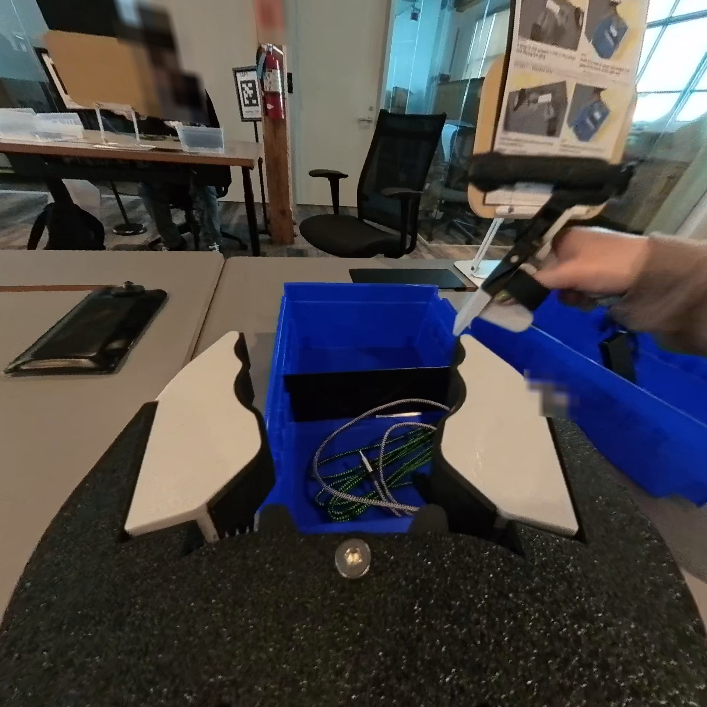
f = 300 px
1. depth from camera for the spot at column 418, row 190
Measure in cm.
154.3 cm
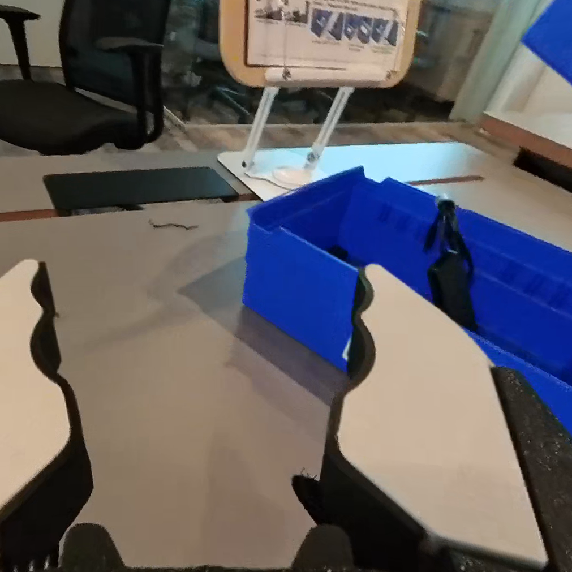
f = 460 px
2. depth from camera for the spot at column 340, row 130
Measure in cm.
356.6 cm
